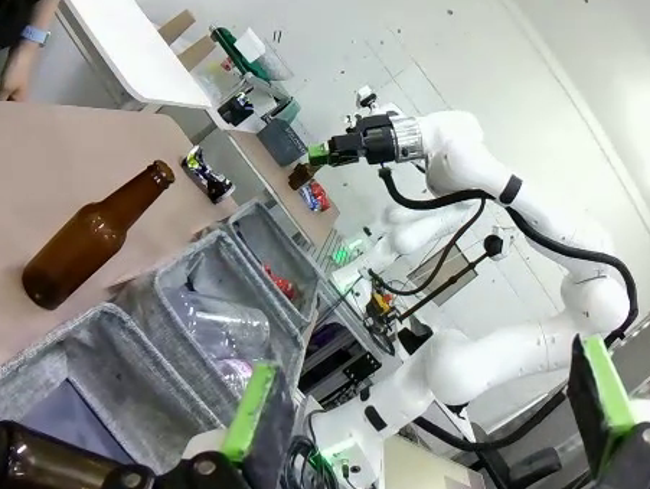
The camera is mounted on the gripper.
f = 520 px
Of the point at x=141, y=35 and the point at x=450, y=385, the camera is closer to the point at x=450, y=385.
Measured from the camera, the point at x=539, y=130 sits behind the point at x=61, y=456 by 293.4 centimetres.
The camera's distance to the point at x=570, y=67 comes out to 306.7 centimetres.
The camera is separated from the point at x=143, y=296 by 49.5 centimetres.
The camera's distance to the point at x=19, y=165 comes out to 55.7 centimetres.
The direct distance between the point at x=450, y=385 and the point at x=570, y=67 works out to 290.0 centimetres.
